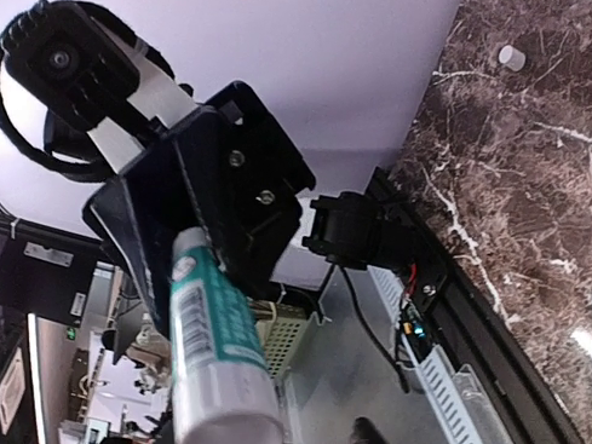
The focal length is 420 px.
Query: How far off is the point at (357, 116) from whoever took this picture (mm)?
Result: 662 mm
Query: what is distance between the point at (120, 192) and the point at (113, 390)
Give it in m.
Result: 3.95 m
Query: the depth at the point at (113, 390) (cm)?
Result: 339 cm
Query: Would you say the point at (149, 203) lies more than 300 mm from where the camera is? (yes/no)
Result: no
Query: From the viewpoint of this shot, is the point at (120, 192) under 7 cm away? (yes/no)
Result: no
